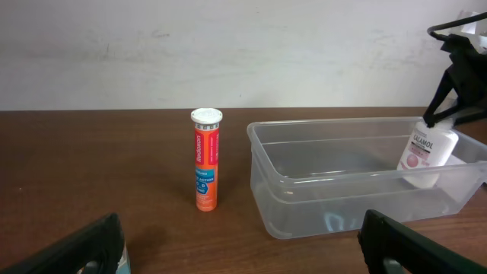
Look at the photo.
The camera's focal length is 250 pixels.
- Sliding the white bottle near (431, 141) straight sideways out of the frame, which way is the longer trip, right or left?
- Left.
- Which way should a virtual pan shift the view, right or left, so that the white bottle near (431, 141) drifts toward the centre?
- Right.
